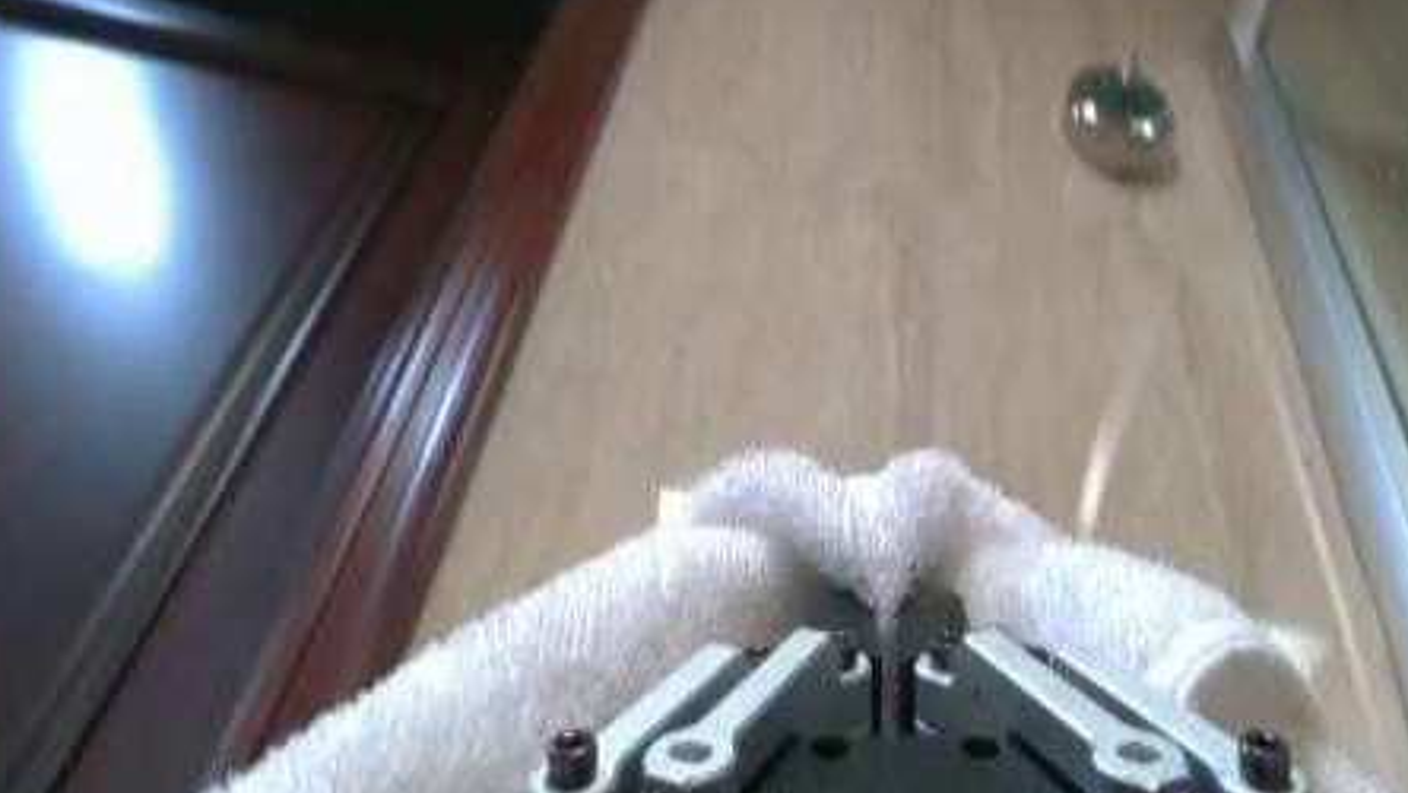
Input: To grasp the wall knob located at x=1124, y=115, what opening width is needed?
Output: About 0.081 meters.
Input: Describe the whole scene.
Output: A gripper with dark and light metal parts is pinching a white, fluffy cloth in front of a light wood-grain surface. A shiny round metal knob is on that surface at the upper right, near a silvery strip along its edge. On the left is glossy dark reddish-brown panelling with a bright reflection.
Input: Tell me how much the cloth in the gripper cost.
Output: Can't tell from the photo.
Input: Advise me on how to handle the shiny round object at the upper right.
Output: Grip it gently to avoid scratching it.
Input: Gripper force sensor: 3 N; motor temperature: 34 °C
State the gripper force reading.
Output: 3 N
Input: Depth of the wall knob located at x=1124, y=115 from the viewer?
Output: About 0.769 meters.
